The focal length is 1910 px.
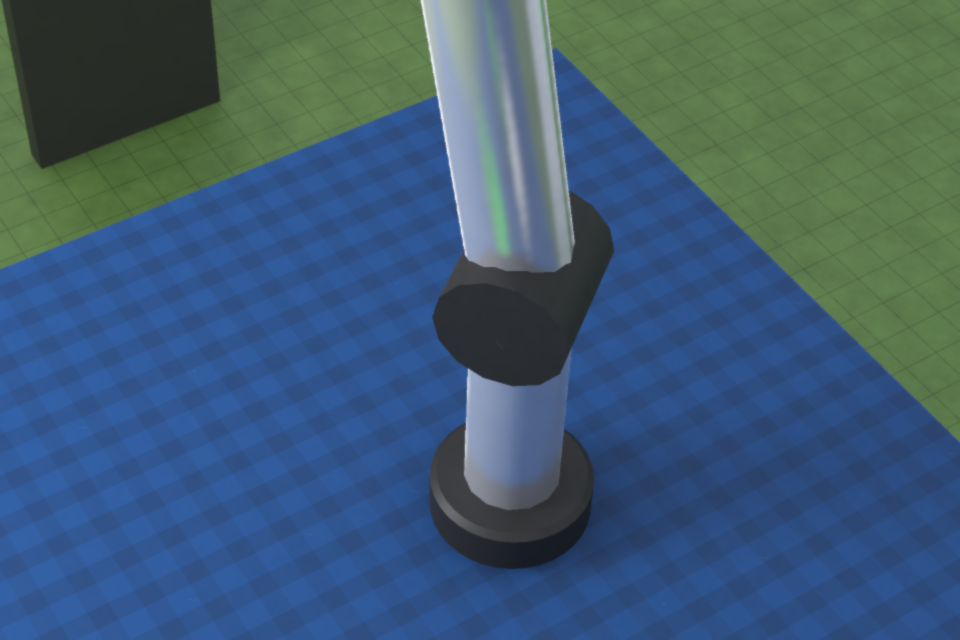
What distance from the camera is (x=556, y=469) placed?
113.5 cm

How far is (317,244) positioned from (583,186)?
0.652 ft

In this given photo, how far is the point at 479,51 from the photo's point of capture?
0.89 m

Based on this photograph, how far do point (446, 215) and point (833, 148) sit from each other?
5.095ft

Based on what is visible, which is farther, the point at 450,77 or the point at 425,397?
the point at 425,397

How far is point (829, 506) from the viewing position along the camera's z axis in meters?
1.19

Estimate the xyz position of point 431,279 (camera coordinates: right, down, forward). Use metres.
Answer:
(-0.033, -0.028, 1.313)

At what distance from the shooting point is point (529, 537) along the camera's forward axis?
1129 millimetres

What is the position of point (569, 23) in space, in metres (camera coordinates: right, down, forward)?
(0.139, -0.462, 2.979)

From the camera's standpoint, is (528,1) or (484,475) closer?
(528,1)

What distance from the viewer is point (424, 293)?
1.30 meters

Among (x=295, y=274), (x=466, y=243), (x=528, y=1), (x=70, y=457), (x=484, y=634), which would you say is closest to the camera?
(x=528, y=1)

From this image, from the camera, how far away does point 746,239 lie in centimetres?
134.9

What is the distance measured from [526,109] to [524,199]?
0.05 metres

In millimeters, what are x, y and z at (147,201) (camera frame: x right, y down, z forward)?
(-467, -166, 2685)

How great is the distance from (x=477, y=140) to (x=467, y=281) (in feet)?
0.30

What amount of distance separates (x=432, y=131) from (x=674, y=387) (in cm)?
29.4

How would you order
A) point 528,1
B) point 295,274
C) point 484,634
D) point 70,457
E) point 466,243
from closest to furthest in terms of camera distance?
point 528,1 < point 466,243 < point 484,634 < point 70,457 < point 295,274

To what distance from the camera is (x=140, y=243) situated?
1.33 m

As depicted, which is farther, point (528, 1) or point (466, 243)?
point (466, 243)

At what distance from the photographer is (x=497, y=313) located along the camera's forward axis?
998 millimetres

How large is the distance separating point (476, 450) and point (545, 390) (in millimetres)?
74

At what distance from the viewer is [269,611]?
112.7 centimetres
